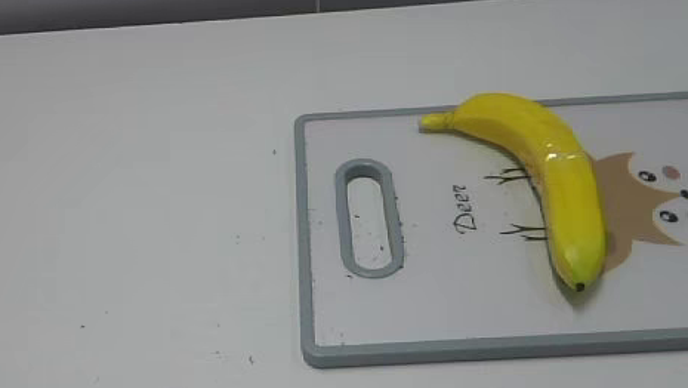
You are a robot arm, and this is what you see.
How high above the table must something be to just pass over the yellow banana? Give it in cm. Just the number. 3.9
